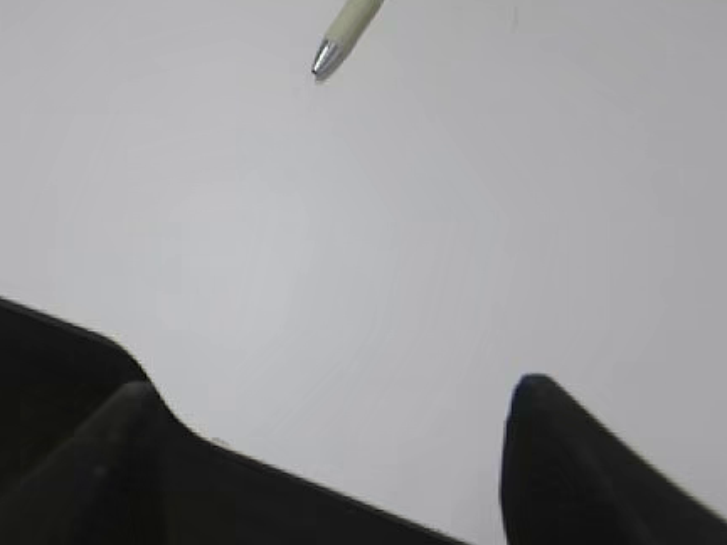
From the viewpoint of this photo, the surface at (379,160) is 360 millimeters away.
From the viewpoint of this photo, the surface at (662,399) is 317 millimeters away.
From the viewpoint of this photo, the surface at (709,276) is 336 millimeters away.
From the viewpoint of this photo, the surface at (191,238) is 347 millimeters away.
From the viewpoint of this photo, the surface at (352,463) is 309 millimeters away.
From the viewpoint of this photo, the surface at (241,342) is 328 millimeters away.
